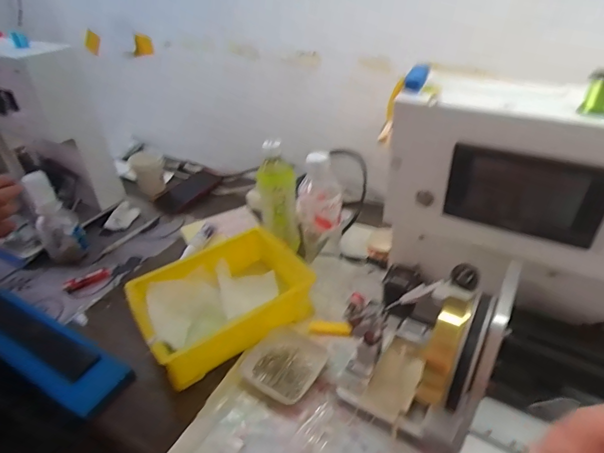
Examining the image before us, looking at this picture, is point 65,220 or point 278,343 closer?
point 278,343

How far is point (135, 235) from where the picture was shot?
78.8 cm

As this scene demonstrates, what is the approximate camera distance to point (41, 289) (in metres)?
0.67

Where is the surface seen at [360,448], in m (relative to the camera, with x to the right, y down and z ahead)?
(0.068, 0.256, 0.455)

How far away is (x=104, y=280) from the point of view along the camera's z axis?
68.8cm

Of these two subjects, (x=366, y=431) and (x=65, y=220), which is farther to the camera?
(x=65, y=220)

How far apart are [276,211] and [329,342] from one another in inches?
9.25

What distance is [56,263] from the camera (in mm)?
713

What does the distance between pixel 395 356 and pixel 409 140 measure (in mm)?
277

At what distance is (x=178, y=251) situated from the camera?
75.9 cm

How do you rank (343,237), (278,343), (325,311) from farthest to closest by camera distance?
(343,237), (325,311), (278,343)

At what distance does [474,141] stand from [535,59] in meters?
0.29

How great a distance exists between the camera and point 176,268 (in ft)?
2.08

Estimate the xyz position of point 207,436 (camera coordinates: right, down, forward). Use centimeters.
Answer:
(-11.6, 25.7, 48.3)

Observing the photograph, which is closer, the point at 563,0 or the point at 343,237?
the point at 563,0

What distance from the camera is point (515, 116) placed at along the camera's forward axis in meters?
0.36

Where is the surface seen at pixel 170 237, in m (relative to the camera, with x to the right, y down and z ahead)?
(-0.262, 0.022, 0.786)

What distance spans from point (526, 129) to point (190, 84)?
3.588 feet

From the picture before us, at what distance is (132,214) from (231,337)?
0.45 metres

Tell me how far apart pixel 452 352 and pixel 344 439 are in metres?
0.20

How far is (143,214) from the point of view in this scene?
82.5 cm

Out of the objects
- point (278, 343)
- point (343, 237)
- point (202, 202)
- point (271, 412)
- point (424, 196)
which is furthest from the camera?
point (202, 202)

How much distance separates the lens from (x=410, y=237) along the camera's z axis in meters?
0.51
